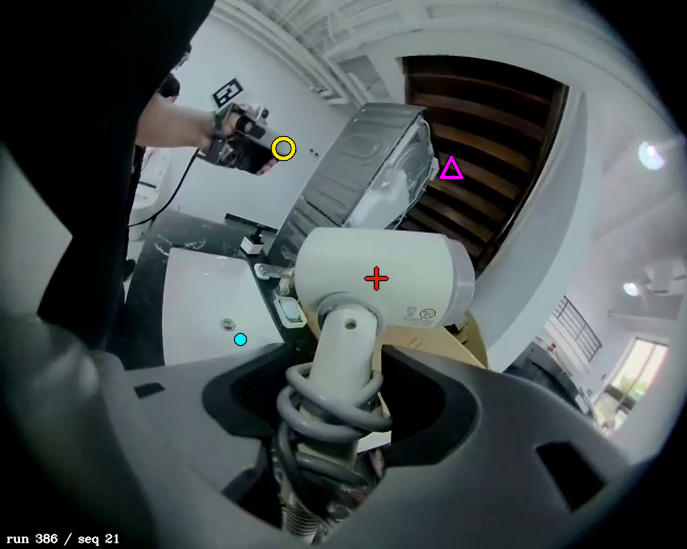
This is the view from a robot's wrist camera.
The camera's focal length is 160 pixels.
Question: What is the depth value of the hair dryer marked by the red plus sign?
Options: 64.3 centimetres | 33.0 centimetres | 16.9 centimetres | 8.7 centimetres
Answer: 8.7 centimetres

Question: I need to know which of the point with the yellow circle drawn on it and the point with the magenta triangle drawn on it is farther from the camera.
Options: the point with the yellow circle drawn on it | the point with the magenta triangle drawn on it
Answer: the point with the magenta triangle drawn on it

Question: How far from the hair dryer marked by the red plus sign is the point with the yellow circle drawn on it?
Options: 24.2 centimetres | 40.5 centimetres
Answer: 24.2 centimetres

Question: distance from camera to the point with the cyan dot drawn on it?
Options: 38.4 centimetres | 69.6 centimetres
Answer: 38.4 centimetres

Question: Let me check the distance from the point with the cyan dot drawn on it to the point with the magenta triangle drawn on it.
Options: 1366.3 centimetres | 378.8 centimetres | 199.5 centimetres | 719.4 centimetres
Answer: 199.5 centimetres

